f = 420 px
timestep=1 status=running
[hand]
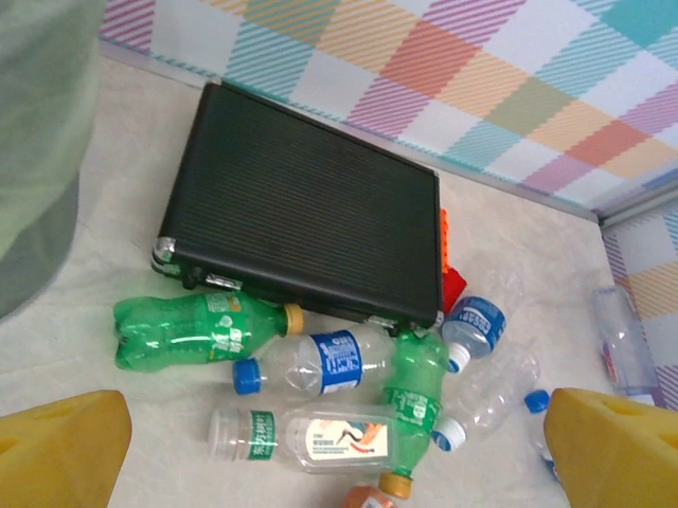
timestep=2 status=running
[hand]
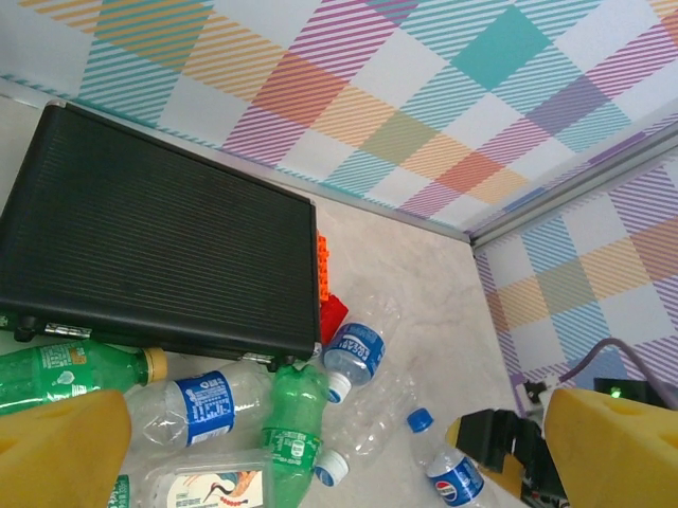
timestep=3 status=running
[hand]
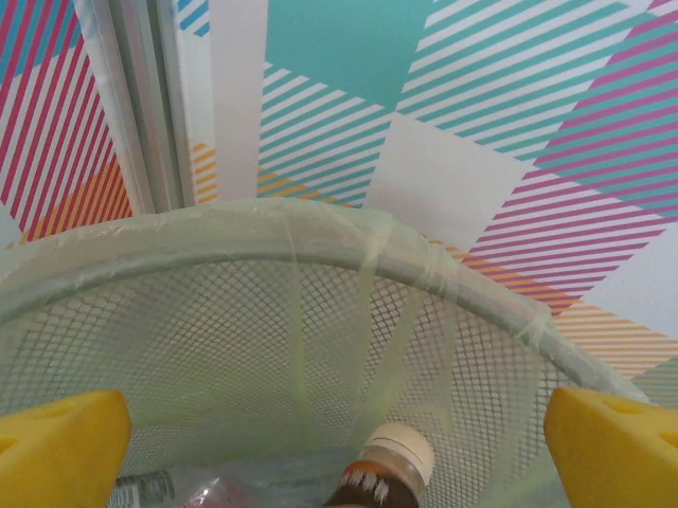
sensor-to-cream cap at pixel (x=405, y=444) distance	19.1 cm.
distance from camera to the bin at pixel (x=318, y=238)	13.4 cm.
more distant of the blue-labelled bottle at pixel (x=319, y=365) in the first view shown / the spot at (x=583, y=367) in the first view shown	The spot at (x=583, y=367) in the first view shown.
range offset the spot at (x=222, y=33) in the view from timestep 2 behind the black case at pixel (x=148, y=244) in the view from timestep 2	5.7 cm.
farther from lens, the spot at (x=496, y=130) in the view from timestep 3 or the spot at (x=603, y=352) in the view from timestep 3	The spot at (x=603, y=352) in the view from timestep 3.
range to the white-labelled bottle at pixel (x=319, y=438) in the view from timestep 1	34.4 cm.
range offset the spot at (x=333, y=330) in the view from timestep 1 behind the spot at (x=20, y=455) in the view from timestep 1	39.0 cm.
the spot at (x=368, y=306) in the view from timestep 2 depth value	54.8 cm.
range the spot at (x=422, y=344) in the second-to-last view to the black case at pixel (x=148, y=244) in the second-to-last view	43.6 cm.
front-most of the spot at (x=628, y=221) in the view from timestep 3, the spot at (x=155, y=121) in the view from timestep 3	The spot at (x=628, y=221) in the view from timestep 3.
